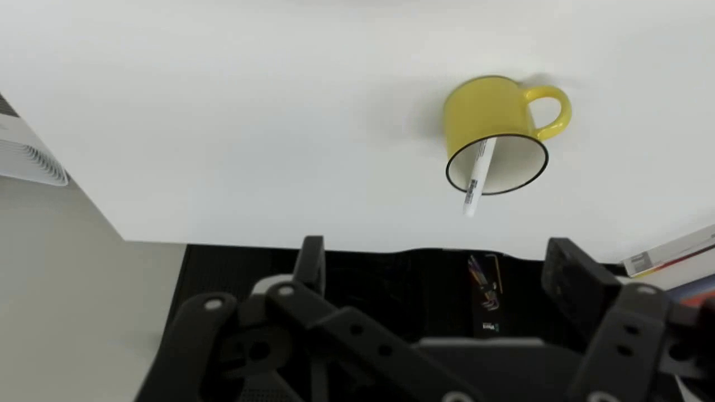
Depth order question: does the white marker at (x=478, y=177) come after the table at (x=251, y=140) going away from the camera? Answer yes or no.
no
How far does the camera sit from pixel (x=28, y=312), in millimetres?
885
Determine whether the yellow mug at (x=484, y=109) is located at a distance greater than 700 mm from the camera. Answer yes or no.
no
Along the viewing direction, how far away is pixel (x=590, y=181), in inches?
22.1
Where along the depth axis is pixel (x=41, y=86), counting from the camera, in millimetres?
428
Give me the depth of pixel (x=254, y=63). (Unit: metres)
0.403
